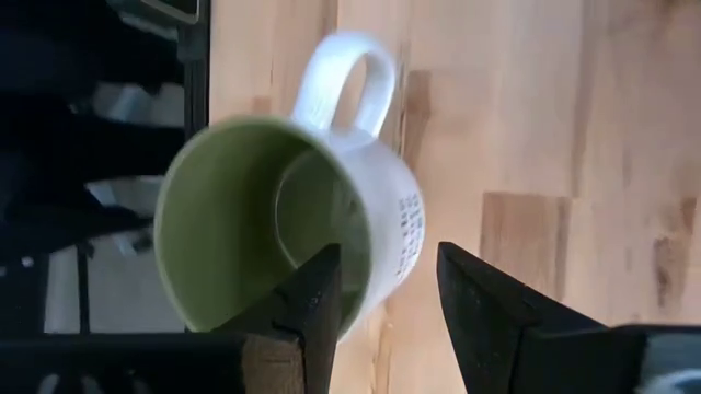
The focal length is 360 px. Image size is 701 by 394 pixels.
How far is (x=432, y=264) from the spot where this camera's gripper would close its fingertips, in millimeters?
93

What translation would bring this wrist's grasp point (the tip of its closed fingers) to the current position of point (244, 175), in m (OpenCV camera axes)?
(-0.064, -0.029, 0.059)

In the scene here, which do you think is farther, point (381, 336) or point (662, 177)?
point (381, 336)

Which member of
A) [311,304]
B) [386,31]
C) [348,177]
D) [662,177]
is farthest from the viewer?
[386,31]

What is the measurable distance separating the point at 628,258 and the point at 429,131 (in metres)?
0.11

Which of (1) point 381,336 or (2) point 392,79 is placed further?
(1) point 381,336

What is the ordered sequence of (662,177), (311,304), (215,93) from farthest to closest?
1. (215,93)
2. (662,177)
3. (311,304)

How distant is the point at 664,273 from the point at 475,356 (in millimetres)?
137

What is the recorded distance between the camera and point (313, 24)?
0.691ft

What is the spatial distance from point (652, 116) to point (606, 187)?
0.04 m

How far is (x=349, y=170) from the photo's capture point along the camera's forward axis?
115 mm

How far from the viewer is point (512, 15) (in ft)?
0.57

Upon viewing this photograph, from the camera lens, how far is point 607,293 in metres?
0.17

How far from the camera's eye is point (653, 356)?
37 millimetres

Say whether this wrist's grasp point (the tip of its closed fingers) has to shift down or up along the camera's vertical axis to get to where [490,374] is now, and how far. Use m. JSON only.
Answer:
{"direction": "down", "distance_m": 0.018}

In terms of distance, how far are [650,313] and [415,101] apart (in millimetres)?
150

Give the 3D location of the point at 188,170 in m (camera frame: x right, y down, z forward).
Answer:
(-0.067, -0.011, 0.141)

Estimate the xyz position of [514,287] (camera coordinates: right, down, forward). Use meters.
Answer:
(0.033, 0.019, 0.075)

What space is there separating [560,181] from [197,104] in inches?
9.01

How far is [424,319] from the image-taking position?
0.20 meters

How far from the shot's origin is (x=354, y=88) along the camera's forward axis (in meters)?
0.20

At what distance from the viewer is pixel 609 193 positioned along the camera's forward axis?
0.16 m

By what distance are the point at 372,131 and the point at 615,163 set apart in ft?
0.37

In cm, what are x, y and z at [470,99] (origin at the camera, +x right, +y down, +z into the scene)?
(5.8, -5.0, 18.2)

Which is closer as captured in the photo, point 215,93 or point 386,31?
point 386,31

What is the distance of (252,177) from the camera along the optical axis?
0.17m

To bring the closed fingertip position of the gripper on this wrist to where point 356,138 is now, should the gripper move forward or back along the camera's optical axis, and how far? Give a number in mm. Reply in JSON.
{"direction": "forward", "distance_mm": 36}
